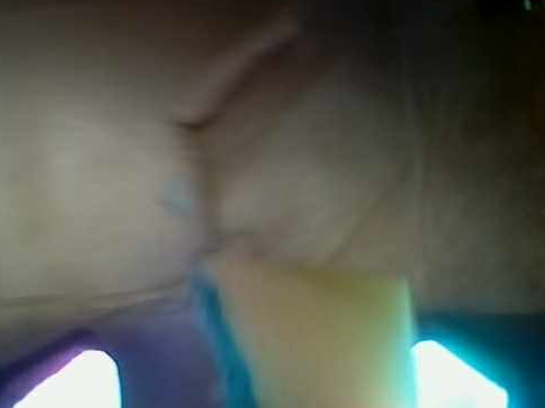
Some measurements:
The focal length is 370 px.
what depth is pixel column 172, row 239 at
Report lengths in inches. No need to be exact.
Around 3 inches.
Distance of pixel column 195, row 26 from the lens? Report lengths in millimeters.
Around 77 millimeters.
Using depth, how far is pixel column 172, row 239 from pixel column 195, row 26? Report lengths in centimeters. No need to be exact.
Around 5 centimeters.
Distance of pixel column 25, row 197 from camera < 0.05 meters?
No.
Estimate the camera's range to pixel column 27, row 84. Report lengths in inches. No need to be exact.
Around 3 inches.
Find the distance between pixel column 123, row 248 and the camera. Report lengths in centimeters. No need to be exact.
Around 7 centimeters.
